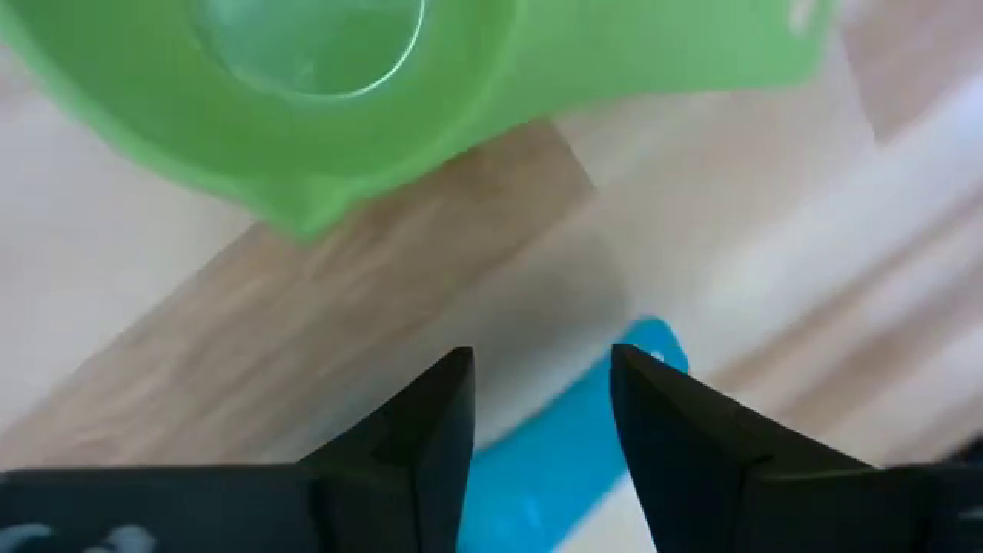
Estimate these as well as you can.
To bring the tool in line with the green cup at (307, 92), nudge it left.
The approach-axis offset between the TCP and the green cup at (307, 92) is 0.6 inches.
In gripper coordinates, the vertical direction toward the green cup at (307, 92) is up.
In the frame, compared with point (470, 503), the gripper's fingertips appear higher.
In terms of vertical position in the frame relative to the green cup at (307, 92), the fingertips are further down.
